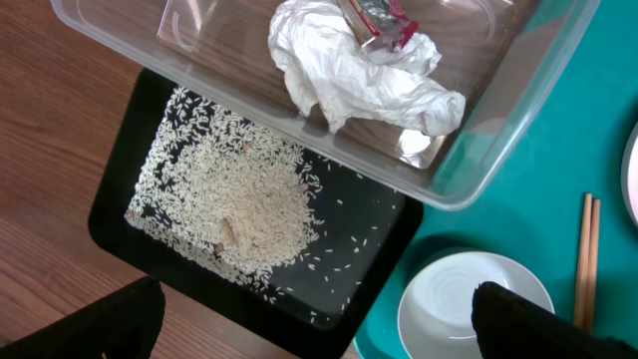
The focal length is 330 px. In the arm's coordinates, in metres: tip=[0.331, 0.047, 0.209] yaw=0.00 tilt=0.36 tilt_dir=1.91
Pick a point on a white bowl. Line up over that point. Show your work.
White bowl: at (437, 334)
Spot straight below the gripper: (347, 189)
Error right in the image ≈ 0.089 m
Error up in the image ≈ -0.139 m
Image right, in the arm's axes = (cos(yaw), sin(yaw)) = (cos(0.00), sin(0.00)) = (1.000, 0.000)
Image up, in the arm's axes = (-sin(yaw), cos(yaw)) = (0.000, 1.000)
Move = error right × image right + error up × image up = 0.089 × (1.000, 0.000) + (-0.139) × (0.000, 1.000) = (0.089, -0.139) m
New position = tip + move = (0.331, 0.047) + (0.089, -0.139) = (0.420, -0.092) m
Length of the move = √(0.089² + (-0.139)²) = 0.165 m
Lined up before the move (within 0.02 m)? 0.165 ≥ 0.02, so no
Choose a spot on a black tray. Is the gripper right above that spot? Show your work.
Black tray: at (320, 339)
Spot straight below the gripper: (347, 189)
Error right in the image ≈ -0.024 m
Error up in the image ≈ -0.153 m
Image right, in the arm's axes = (cos(yaw), sin(yaw)) = (cos(0.00), sin(0.00)) = (1.000, 0.000)
Image up, in the arm's axes = (-sin(yaw), cos(yaw)) = (0.000, 1.000)
Move = error right × image right + error up × image up = -0.024 × (1.000, 0.000) + (-0.153) × (0.000, 1.000) = (-0.024, -0.153) m
New position = tip + move = (0.331, 0.047) + (-0.024, -0.153) = (0.307, -0.106) m
Length of the move = √((-0.024)² + (-0.153)²) = 0.155 m
Lined up (within 0.02 m)? 0.155 ≥ 0.02, so no
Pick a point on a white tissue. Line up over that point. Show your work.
White tissue: at (373, 85)
Spot straight below the gripper: (347, 189)
Error right in the image ≈ 0.019 m
Error up in the image ≈ 0.086 m
Image right, in the arm's axes = (cos(yaw), sin(yaw)) = (cos(0.00), sin(0.00)) = (1.000, 0.000)
Image up, in the arm's axes = (-sin(yaw), cos(yaw)) = (0.000, 1.000)
Move = error right × image right + error up × image up = 0.019 × (1.000, 0.000) + 0.086 × (0.000, 1.000) = (0.019, 0.086) m
New position = tip + move = (0.331, 0.047) + (0.019, 0.086) = (0.350, 0.133) m
Length of the move = √(0.019² + 0.086²) = 0.088 m
Lined up before the move (within 0.02 m)? 0.088 ≥ 0.02, so no
